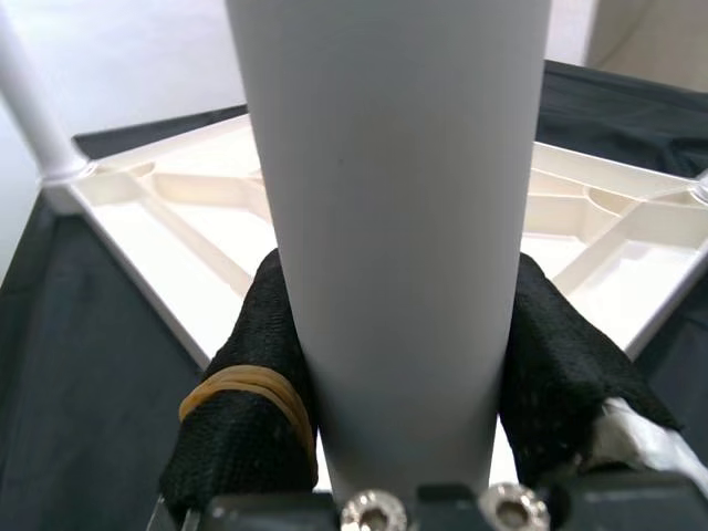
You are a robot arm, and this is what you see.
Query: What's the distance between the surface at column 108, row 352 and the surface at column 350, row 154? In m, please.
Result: 0.256 metres
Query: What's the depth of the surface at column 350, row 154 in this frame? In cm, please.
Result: 5.3 centimetres
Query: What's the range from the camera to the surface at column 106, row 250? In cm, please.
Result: 32.7 centimetres
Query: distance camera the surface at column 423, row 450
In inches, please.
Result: 2.7 inches
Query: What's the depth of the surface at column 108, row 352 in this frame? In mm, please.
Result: 255 millimetres
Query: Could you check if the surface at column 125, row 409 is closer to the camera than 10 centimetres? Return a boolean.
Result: False
